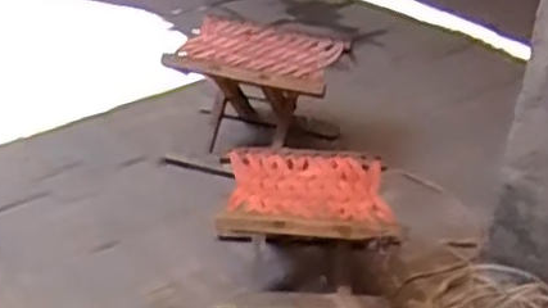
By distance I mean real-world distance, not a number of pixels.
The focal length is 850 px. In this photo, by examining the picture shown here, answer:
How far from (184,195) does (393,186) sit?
0.431 metres

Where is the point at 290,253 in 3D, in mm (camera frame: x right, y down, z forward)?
(29, 174, 1496)

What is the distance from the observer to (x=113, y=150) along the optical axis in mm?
1790

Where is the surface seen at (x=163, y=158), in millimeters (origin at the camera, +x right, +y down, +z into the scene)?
(-230, 9, 1767)

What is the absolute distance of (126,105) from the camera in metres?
2.028

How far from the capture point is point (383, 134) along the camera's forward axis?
197.4 centimetres

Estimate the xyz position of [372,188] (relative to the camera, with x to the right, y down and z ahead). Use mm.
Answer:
(164, 56, 1424)

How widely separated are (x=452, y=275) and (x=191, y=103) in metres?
0.803

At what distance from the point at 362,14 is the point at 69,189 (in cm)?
153.0

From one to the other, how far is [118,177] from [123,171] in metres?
0.025

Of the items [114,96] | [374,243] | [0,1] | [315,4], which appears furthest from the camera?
[315,4]

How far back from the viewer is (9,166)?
1609 millimetres

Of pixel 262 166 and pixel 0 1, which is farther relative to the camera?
pixel 0 1

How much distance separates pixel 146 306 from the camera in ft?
4.683

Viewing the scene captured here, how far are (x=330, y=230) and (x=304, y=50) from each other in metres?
0.554

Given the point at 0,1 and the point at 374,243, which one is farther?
the point at 0,1

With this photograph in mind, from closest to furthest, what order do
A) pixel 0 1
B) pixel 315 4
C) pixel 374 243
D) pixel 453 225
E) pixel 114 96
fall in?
pixel 374 243 → pixel 453 225 → pixel 114 96 → pixel 0 1 → pixel 315 4

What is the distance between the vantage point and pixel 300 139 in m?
1.853

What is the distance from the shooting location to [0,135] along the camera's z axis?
1912mm

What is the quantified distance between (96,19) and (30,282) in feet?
4.160

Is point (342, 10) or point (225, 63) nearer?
point (225, 63)

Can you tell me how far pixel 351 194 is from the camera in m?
1.391

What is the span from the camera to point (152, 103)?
6.666 ft
